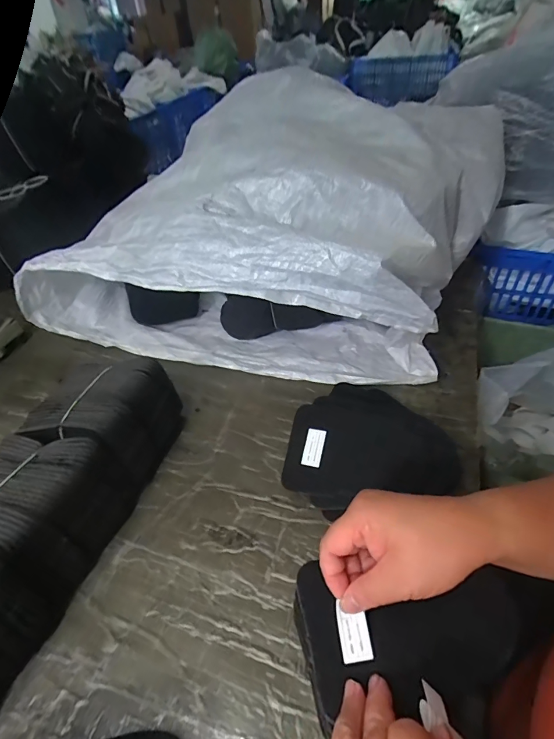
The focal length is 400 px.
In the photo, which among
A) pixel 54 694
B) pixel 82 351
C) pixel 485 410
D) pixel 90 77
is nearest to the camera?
pixel 54 694

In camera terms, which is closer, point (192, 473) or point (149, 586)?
point (149, 586)

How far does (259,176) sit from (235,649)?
47.2 centimetres

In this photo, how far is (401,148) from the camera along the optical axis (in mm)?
450

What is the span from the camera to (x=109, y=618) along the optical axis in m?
0.377

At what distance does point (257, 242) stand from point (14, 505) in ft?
1.102

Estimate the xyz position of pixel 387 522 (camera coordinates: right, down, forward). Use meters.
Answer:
(0.075, 0.103, 0.273)

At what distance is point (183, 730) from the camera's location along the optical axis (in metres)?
0.317

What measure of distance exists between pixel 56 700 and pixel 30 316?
1.652 ft

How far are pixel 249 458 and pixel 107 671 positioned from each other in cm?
23.4

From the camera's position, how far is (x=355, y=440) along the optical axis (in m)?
0.444

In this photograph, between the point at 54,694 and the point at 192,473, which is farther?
the point at 192,473

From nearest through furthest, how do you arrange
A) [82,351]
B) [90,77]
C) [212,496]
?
1. [212,496]
2. [82,351]
3. [90,77]

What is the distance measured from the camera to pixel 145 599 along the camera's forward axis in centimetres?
38.5

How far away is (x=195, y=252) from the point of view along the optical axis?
439 mm

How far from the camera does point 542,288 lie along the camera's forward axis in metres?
0.777

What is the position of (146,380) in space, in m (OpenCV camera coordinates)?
(-0.150, 0.013, 0.460)

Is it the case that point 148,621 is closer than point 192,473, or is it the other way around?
point 148,621

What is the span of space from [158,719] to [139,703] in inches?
0.81

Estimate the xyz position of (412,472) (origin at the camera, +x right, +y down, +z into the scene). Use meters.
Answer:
(0.145, 0.110, 0.431)

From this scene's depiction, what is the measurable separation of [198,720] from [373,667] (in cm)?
15.1

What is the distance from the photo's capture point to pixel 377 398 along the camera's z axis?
1.656 feet

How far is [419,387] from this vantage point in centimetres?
53.8
